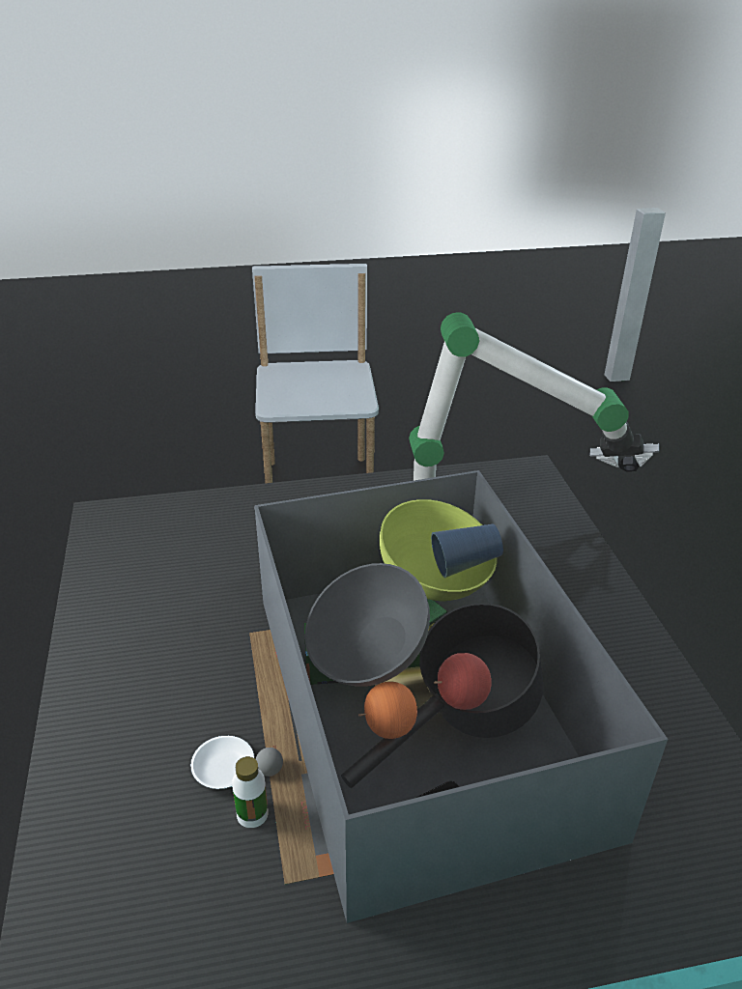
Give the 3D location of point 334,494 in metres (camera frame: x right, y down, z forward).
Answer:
(-0.061, 0.001, 1.391)

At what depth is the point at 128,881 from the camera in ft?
3.492

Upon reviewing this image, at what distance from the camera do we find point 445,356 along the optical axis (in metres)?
1.460

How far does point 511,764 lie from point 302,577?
19.31 inches

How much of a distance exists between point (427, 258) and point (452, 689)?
4821mm

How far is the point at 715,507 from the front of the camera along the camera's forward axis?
128.04 inches

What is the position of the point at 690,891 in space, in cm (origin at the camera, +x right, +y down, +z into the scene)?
(41.2, 51.3, 106.0)

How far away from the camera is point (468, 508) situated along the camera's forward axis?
1.493m

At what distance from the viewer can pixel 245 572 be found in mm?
1560

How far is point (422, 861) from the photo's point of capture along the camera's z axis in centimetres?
99.0

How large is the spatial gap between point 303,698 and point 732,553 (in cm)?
238.6

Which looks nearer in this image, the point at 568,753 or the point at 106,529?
the point at 568,753

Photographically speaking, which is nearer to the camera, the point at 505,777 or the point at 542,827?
the point at 505,777

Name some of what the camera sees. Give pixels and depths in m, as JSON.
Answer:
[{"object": "pot", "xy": [504, 663], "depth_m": 1.241}, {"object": "bowl", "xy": [417, 550], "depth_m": 1.411}]

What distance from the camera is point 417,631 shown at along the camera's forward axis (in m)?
1.154

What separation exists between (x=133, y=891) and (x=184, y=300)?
168.02 inches

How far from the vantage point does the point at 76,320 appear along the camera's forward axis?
4.657 metres
